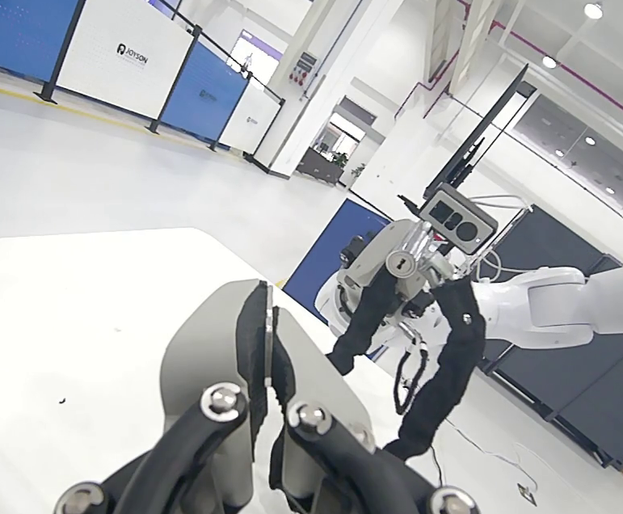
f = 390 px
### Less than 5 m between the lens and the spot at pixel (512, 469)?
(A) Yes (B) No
(A) Yes

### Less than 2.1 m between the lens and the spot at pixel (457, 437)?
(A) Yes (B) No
(B) No

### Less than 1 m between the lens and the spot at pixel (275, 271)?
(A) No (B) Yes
(A) No

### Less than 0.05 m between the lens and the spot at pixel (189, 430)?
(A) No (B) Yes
(A) No

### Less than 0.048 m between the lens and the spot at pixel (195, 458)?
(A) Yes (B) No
(B) No

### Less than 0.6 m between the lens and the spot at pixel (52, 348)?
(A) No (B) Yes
(B) Yes

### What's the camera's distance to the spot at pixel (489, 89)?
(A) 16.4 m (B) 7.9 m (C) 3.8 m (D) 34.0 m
(B) 7.9 m

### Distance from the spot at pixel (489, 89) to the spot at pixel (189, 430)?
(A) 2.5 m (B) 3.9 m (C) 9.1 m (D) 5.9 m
(C) 9.1 m

